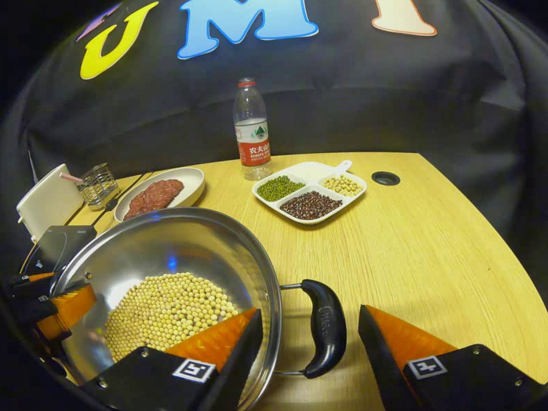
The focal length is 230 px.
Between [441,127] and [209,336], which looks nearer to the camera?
[209,336]

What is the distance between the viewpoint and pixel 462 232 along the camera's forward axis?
0.219 metres

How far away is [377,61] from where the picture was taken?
339 mm

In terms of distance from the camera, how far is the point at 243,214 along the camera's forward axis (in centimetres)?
34.1

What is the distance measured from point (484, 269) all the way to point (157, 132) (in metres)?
0.731

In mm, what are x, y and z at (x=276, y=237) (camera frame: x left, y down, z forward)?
(-2, 47, 283)

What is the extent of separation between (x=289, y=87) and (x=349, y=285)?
44.1cm

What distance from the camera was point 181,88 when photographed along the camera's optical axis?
43.5cm

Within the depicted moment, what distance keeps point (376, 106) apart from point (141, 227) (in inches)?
19.58

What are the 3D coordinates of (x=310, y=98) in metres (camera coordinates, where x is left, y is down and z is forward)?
(-0.070, -0.263, 0.425)

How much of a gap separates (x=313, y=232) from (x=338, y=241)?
0.036 meters

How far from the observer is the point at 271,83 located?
0.415 m

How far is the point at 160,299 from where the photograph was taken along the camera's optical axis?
0.666 feet

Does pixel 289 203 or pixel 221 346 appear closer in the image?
pixel 221 346

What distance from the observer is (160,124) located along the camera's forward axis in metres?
0.495

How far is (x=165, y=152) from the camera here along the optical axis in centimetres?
54.6

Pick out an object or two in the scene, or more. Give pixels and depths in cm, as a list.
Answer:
- divided white dish (309, 195): 33.5 cm
- pot (167, 256): 23.8 cm
